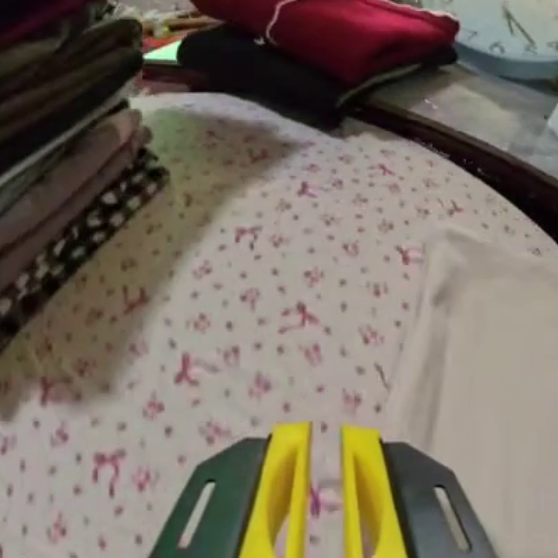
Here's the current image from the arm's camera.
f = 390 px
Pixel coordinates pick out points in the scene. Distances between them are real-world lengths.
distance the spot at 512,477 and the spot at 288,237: 286 mm
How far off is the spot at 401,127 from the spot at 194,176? 283 mm
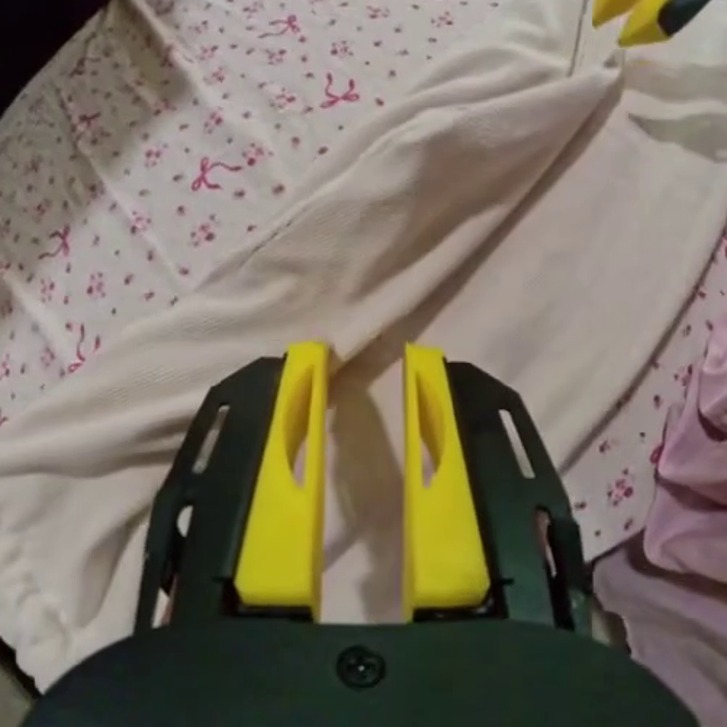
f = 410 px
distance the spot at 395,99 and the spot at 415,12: 109 mm
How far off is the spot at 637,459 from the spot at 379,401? 162 mm
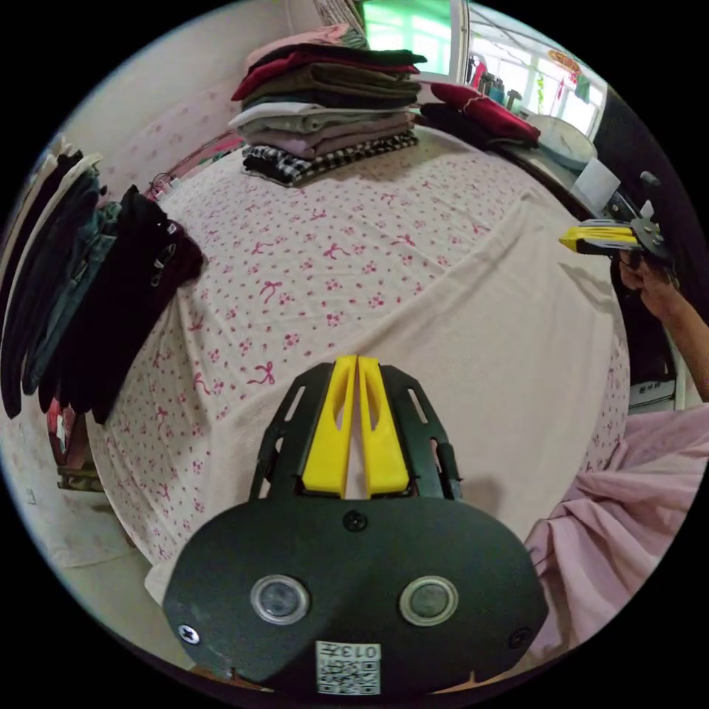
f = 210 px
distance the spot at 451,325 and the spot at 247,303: 247 mm
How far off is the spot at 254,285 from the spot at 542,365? 373 mm
